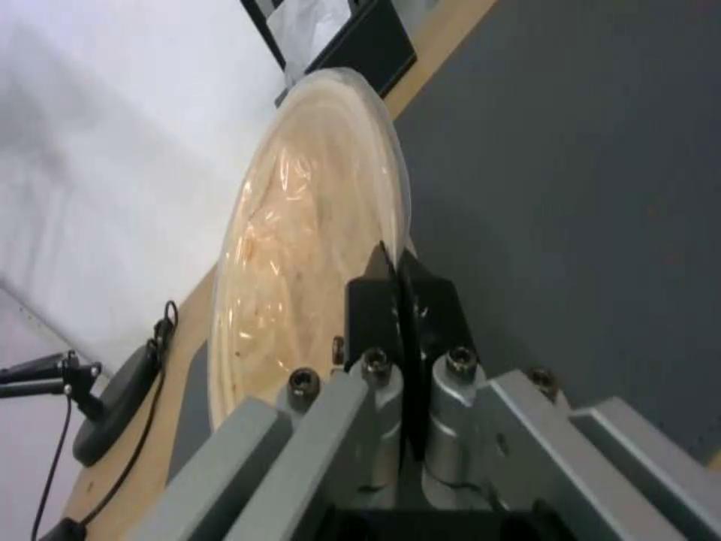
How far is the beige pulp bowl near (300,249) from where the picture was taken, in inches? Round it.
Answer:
8
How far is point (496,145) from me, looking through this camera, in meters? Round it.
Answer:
0.27
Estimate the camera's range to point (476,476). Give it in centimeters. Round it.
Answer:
9
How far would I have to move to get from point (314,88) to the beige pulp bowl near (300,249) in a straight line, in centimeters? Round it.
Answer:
6
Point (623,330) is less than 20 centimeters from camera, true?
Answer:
yep
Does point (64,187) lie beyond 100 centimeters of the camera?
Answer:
nope
